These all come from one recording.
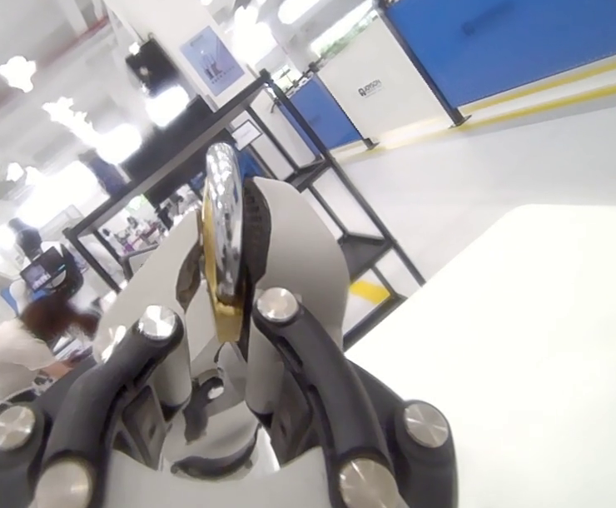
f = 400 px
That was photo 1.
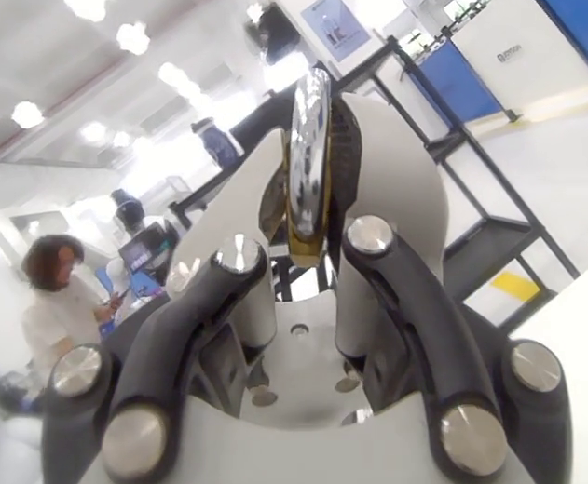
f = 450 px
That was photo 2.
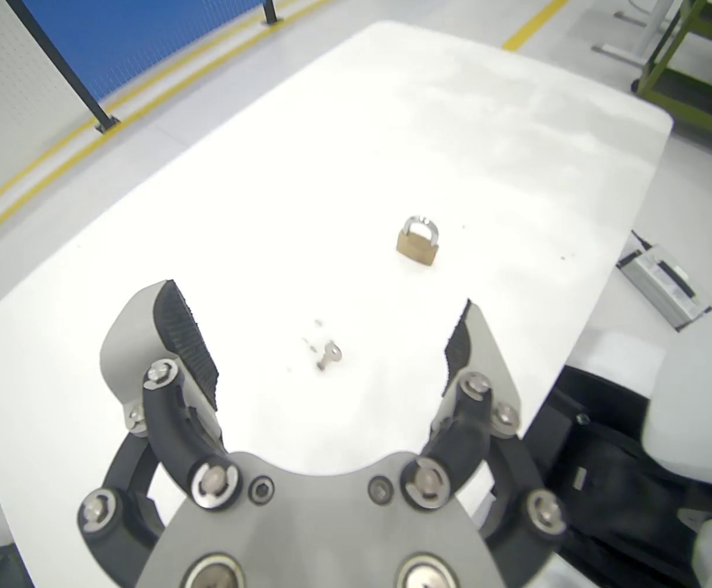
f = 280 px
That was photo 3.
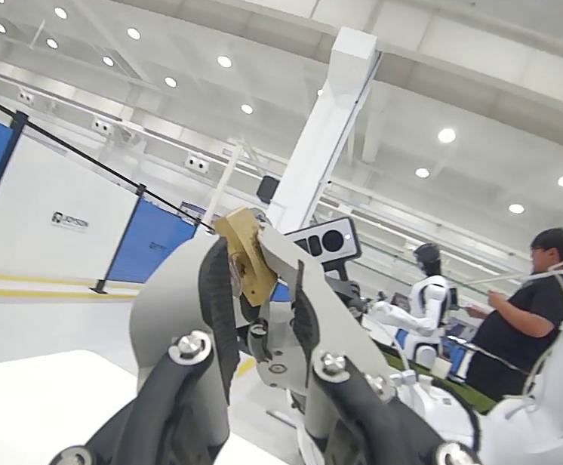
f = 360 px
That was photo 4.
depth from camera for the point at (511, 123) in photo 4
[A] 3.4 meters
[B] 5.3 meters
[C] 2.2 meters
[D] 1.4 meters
B
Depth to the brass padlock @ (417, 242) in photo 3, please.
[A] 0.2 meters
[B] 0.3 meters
B
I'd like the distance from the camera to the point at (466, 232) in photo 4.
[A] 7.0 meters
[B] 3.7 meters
A
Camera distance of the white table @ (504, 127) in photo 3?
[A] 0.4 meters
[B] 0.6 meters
A
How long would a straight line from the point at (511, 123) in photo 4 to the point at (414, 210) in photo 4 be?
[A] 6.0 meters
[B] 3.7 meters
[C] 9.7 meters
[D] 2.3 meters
D
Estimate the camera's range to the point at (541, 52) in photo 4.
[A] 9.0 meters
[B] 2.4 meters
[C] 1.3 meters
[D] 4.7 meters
D
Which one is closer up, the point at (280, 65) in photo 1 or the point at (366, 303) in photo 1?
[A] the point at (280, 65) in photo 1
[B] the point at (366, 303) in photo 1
B
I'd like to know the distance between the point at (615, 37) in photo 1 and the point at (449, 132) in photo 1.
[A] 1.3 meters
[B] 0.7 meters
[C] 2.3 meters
A
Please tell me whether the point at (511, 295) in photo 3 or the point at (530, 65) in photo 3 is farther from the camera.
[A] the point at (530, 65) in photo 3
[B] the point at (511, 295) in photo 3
A
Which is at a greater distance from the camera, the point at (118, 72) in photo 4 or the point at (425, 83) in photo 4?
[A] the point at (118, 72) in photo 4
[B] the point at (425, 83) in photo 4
A
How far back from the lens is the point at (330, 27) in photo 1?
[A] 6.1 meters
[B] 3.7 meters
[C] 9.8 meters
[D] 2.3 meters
A
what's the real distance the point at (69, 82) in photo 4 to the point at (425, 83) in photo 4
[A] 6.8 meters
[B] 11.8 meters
A
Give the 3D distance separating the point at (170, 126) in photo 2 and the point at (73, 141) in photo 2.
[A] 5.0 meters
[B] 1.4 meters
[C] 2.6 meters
B
